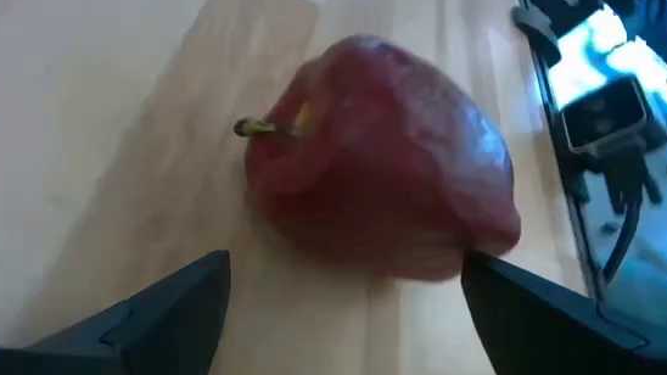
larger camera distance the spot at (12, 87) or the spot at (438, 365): The spot at (438, 365)
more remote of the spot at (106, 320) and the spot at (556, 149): The spot at (556, 149)
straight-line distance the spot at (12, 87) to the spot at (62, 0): 1.5 in
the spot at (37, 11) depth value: 4.6 in
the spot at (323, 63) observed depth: 4.4 in
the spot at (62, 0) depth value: 4.8 in
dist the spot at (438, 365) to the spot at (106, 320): 4.5 in
